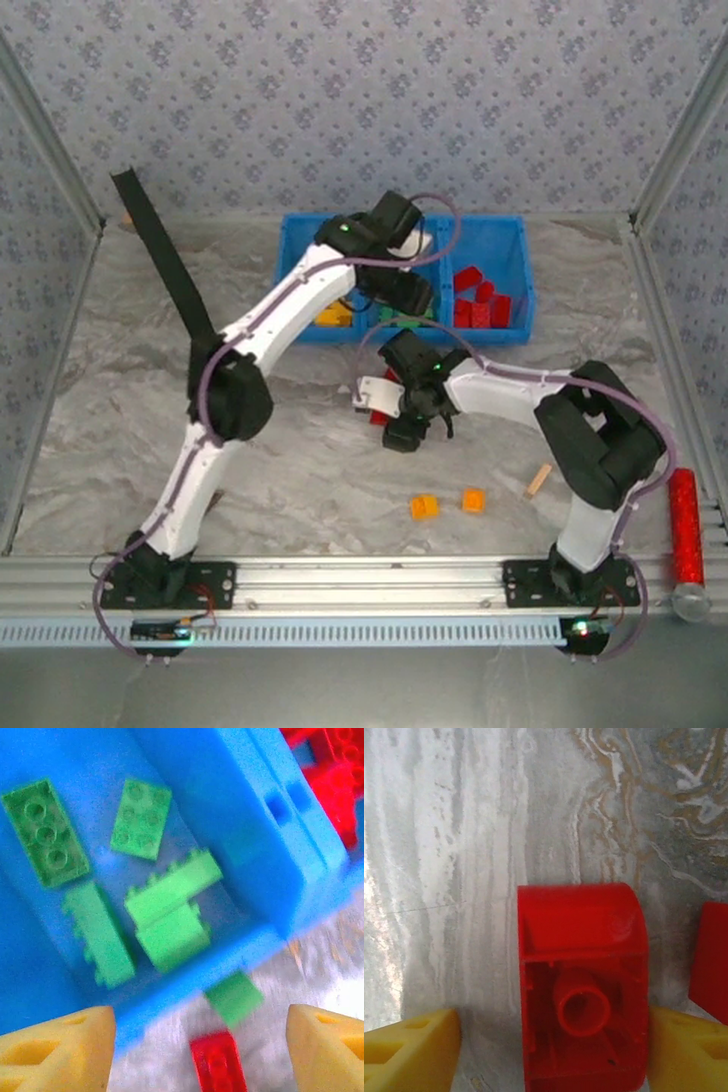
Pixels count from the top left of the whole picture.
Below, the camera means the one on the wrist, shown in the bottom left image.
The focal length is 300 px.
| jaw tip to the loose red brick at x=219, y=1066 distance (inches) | 5 |
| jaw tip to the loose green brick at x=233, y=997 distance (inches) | 4 |
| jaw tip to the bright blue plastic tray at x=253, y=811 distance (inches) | 3 |
